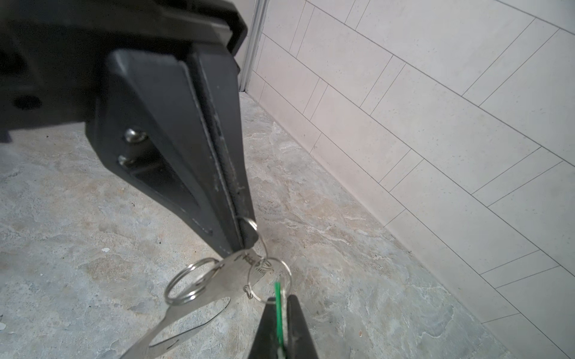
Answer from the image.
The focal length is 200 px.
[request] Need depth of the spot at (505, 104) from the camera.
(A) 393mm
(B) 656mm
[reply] A
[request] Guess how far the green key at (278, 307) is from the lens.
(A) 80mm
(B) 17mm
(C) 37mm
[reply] A
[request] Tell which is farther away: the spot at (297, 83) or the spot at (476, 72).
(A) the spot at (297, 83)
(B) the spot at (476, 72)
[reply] A
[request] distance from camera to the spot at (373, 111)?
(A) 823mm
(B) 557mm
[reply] B
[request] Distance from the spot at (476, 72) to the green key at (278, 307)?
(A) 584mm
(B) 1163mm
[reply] A
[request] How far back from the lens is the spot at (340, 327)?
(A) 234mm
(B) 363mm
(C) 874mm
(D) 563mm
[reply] B
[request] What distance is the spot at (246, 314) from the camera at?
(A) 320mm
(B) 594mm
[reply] A
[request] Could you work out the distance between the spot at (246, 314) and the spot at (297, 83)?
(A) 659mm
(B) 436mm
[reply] A
